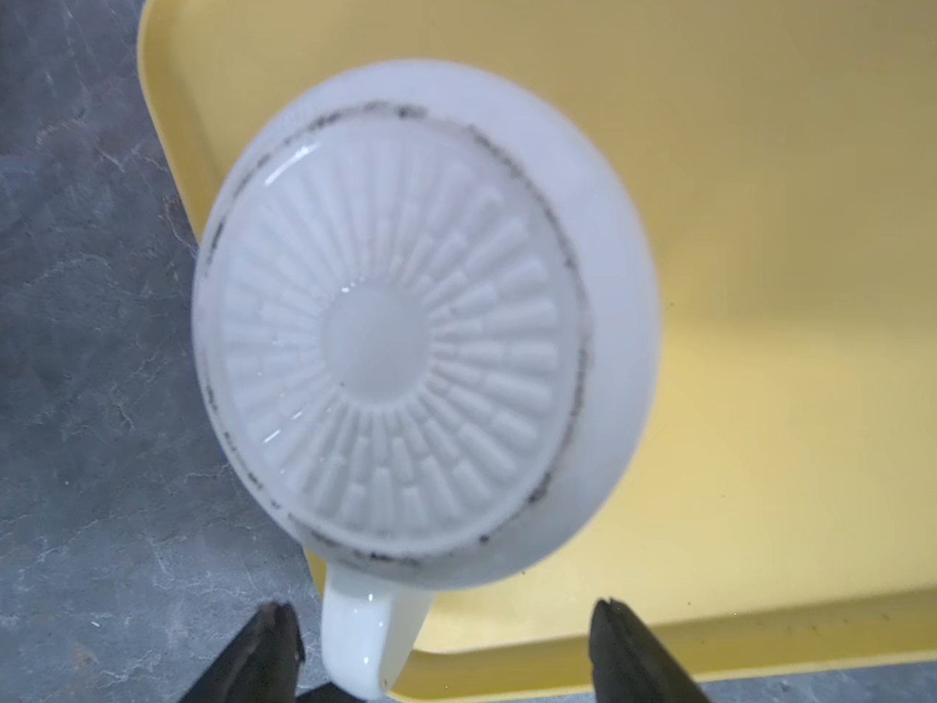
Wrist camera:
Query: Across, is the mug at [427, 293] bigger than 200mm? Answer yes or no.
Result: no
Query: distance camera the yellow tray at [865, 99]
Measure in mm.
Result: 126mm
